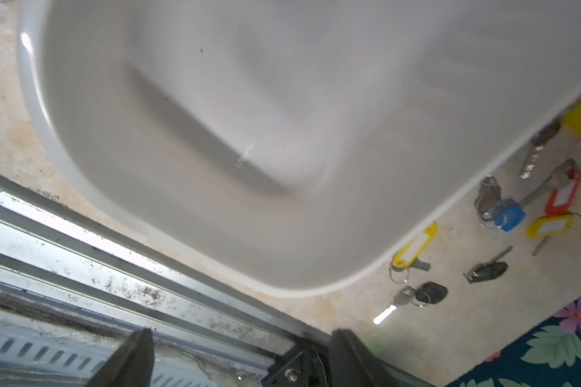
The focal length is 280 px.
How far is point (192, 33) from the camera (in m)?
0.13
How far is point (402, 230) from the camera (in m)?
0.13
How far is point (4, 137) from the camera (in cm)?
13.4
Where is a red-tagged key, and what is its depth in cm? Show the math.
Location: (562, 198)
Opposite edges: (554, 215), (574, 169)
Size in the image = √((574 − 554)² + (215 − 169)²) = 50 px
Physical size ≈ 5.0 cm
Depth = focal length × physical size / size in the image = 280 × 5.0 / 50 = 28.0 cm
